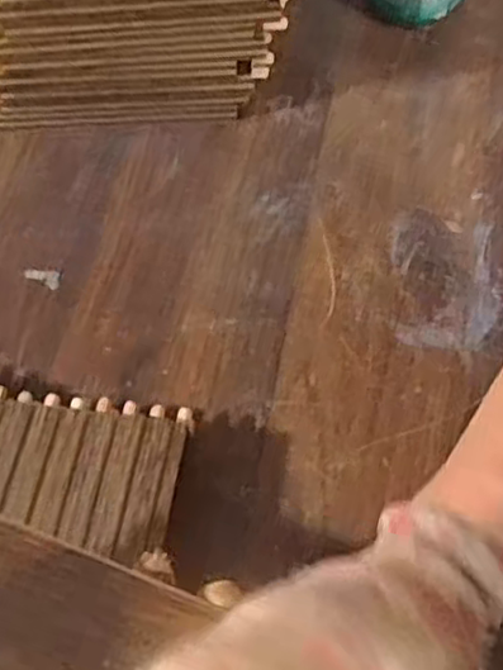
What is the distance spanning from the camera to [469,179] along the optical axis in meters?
0.576

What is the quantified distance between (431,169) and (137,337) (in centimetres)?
24.2

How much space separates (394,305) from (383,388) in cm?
5.9

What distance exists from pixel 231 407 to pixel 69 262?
150 mm

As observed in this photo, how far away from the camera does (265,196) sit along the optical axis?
577 mm

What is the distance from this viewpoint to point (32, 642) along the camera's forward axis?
32.6cm

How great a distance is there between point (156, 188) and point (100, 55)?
3.77 inches

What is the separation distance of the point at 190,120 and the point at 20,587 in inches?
14.59

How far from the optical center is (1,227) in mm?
566

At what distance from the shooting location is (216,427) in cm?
51.5

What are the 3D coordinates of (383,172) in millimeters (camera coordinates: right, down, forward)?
(96, -118, 588)

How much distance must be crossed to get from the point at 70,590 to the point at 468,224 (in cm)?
36.7

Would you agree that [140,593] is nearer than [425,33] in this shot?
Yes

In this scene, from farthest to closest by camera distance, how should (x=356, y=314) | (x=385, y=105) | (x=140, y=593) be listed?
1. (x=385, y=105)
2. (x=356, y=314)
3. (x=140, y=593)

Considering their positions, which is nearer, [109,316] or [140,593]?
[140,593]

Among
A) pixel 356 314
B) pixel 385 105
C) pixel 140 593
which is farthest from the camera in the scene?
pixel 385 105

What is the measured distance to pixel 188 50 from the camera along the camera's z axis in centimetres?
55.2

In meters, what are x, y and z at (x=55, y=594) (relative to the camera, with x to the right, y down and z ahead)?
(-0.076, 0.101, 0.340)

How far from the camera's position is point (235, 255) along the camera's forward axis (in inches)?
22.09

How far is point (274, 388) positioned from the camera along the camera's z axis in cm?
52.1

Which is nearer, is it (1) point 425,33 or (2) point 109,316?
(2) point 109,316

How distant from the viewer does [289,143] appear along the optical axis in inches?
23.69

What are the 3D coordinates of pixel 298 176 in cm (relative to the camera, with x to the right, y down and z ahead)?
(3.5, -11.4, 58.7)
